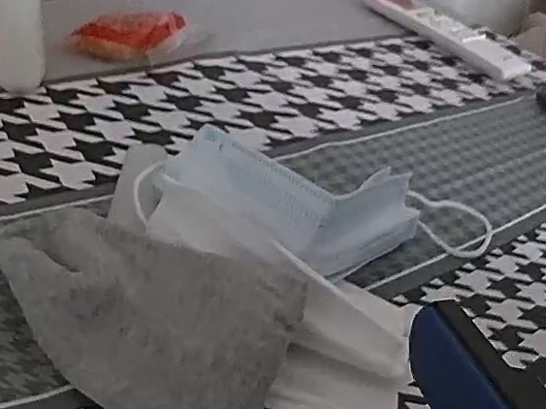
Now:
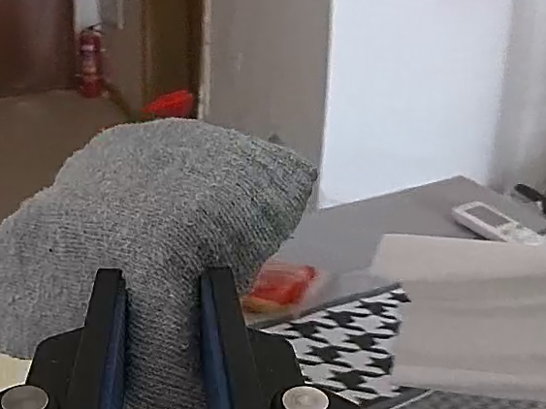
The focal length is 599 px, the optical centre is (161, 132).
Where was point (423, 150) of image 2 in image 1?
out of view
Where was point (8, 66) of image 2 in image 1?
out of view
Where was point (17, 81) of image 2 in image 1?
out of view
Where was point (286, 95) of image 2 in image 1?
out of view
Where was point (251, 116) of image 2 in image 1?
out of view
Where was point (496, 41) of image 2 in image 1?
out of view
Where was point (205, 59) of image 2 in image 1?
out of view
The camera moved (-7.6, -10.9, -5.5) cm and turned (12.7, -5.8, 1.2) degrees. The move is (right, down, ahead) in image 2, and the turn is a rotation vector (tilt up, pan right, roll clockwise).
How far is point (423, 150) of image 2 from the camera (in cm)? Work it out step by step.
Same point in image 1: out of view, so can't triangulate
Depth ~ 169.2 cm
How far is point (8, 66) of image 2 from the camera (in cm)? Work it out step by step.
Same point in image 1: out of view, so can't triangulate
Depth ~ 384.0 cm
